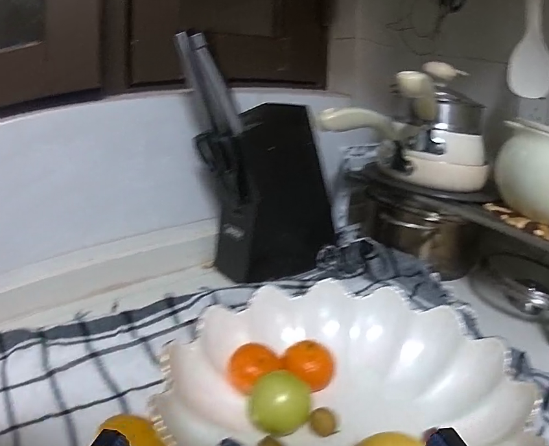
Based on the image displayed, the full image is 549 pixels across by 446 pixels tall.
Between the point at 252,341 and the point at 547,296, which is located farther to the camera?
the point at 547,296

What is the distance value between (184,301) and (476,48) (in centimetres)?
63.3

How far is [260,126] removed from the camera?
0.456m

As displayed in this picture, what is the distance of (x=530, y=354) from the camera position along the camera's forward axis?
394 millimetres

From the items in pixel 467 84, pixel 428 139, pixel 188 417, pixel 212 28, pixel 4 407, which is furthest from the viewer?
pixel 467 84

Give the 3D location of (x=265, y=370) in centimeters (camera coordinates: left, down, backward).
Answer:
(0.7, 11.8, -30.6)

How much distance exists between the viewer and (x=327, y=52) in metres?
0.699

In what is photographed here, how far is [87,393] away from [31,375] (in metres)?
0.077

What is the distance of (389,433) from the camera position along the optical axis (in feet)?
0.732

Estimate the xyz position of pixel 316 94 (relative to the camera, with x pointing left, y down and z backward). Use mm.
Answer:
(-70, -223, -661)

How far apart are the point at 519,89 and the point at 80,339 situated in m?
0.645

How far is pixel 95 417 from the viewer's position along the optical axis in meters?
0.291

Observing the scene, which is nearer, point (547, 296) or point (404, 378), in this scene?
point (404, 378)

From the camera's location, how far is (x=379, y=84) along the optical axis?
681 millimetres

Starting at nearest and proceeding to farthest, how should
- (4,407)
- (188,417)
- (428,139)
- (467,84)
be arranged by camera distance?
1. (188,417)
2. (4,407)
3. (428,139)
4. (467,84)

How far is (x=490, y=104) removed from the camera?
60.9 cm

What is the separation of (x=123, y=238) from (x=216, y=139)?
191mm

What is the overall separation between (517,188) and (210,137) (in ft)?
1.285

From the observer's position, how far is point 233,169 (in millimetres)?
464

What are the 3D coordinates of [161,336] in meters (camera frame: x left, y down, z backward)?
(0.122, 0.118, -0.403)

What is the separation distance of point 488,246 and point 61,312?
2.080 ft

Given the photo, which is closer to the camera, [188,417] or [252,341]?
[188,417]

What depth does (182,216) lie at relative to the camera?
56.5 centimetres
